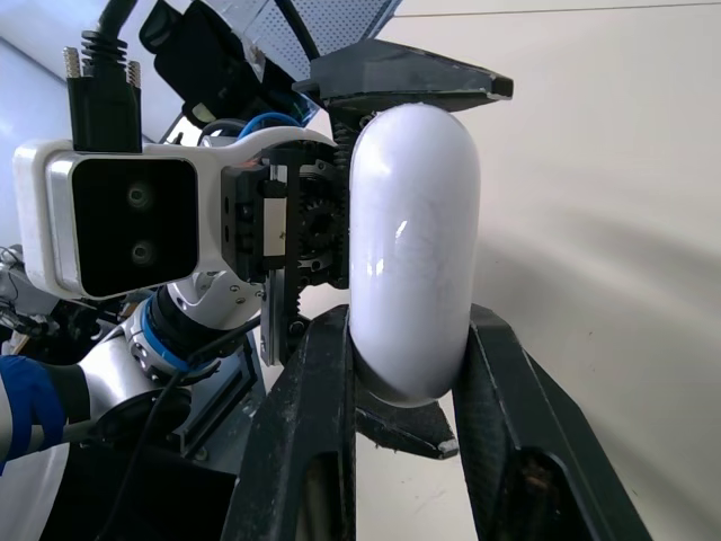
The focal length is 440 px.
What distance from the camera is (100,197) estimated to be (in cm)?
12.5

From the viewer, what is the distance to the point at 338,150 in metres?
0.152

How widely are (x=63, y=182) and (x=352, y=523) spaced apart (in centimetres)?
11.4

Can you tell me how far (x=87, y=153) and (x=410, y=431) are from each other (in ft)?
0.379

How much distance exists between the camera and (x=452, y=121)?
0.234 ft

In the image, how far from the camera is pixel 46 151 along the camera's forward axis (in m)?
0.123

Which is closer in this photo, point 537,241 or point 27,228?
point 27,228

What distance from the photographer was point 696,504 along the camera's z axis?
5.58 inches

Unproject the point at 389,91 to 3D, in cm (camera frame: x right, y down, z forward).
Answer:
(0.6, -4.1, 9.8)

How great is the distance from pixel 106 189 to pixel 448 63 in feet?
0.331

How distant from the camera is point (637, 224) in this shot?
206 mm

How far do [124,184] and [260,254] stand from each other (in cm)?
4.5

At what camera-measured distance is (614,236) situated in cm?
21.1

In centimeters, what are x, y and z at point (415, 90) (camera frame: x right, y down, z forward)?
(1.1, -3.8, 9.1)

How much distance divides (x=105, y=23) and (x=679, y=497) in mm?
231

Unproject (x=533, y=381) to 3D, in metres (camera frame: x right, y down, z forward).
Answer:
(0.026, 0.016, 0.066)

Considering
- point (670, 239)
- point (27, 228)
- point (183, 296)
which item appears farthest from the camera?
point (183, 296)

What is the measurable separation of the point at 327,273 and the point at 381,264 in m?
0.094

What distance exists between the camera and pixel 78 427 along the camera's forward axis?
0.973 feet

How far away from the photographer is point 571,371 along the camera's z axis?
0.632 feet

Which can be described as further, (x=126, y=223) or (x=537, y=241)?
(x=537, y=241)

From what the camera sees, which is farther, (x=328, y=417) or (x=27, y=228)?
(x=27, y=228)

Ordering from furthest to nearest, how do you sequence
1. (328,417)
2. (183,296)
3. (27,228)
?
(183,296), (27,228), (328,417)
